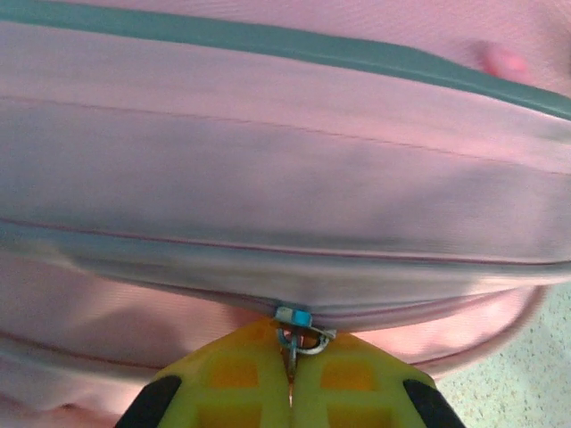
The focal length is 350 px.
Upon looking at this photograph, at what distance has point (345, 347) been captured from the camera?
74mm

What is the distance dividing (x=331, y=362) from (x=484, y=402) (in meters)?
0.300

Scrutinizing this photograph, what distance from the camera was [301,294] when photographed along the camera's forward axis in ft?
0.270

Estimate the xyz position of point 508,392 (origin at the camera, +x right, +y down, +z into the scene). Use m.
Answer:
(0.194, 0.156, 0.300)

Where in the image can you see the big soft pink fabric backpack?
[268, 178]

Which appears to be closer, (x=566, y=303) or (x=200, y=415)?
(x=200, y=415)

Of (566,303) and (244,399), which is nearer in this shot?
(244,399)

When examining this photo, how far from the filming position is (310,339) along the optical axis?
0.078 meters

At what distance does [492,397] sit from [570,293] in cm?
14.9

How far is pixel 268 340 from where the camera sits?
0.077 metres

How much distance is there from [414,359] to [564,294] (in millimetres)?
344

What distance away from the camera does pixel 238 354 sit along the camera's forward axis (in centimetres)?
7.2

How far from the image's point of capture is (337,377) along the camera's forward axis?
0.214 feet

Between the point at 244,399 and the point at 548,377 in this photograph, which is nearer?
the point at 244,399

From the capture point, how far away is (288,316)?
79mm

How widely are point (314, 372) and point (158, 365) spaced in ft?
0.165

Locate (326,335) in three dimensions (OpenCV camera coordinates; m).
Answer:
(0.009, 0.028, 0.078)

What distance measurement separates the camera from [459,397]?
28.0cm
